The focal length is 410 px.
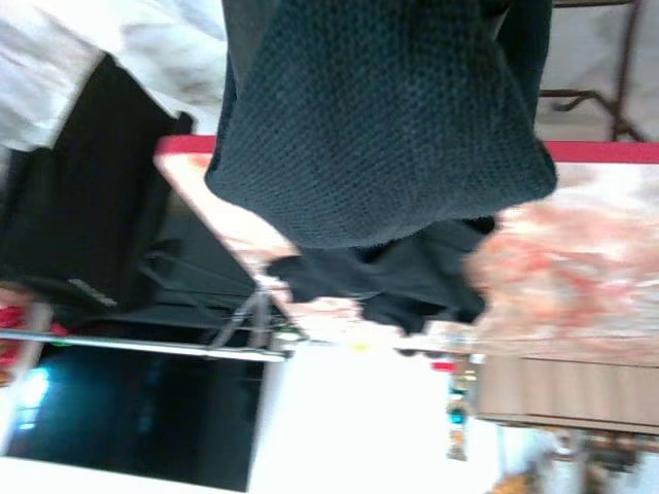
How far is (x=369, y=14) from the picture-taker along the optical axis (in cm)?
7.0

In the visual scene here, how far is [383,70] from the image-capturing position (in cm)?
7.5

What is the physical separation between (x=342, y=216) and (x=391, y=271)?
317 mm

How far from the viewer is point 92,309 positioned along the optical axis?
966mm

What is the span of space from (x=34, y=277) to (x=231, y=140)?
3.357ft

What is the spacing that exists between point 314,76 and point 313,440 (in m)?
1.799

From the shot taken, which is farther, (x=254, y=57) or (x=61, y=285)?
(x=61, y=285)

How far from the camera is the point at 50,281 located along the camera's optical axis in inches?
36.16

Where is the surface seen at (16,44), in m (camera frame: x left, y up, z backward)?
(0.923, 0.621, -1.201)

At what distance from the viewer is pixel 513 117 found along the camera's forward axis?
7.3 cm

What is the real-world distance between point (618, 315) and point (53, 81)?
1659mm

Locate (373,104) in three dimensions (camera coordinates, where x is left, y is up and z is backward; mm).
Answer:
(-8, 29, -79)

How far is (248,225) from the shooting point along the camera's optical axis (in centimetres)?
45.9

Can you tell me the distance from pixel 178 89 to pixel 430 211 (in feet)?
4.640

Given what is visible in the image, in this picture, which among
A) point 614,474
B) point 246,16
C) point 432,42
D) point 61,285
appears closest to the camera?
point 432,42

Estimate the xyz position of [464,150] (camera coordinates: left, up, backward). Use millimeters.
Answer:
(-26, 20, -79)

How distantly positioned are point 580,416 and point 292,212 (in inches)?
49.16

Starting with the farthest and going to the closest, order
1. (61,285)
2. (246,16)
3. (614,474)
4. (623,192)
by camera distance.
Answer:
(614,474)
(61,285)
(623,192)
(246,16)

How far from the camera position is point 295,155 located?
88mm

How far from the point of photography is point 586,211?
336mm

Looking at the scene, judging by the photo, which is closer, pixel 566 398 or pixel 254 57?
pixel 254 57

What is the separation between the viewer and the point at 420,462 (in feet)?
5.203

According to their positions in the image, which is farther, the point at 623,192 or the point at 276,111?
the point at 623,192
